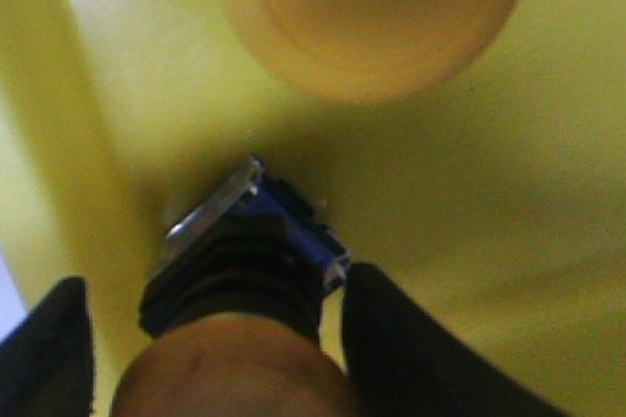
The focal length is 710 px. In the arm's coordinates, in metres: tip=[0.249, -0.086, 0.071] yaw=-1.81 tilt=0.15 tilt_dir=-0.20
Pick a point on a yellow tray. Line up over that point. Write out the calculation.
Yellow tray: at (101, 94)
Where the gripper would land: (227, 328)
Error right in the picture ≈ -0.029 m
Error up in the picture ≈ 0.031 m
Picture right, in the arm's axes = (cos(yaw), sin(yaw)) = (cos(-1.81), sin(-1.81)) = (-0.237, -0.972)
Picture up, in the arm's axes = (-sin(yaw), cos(yaw)) = (0.972, -0.237)
Move = error right * picture right + error up * picture up = -0.029 * (-0.237, -0.972) + 0.031 * (0.972, -0.237) = (0.037, 0.021) m
Goal = tip + move = (0.249, -0.086) + (0.037, 0.021) = (0.286, -0.065) m
Length of the move = sqrt(0.037^2 + 0.021^2) = 0.043 m
Lined up to begin with (within 0.02 m)? 0.043 >= 0.02, so no
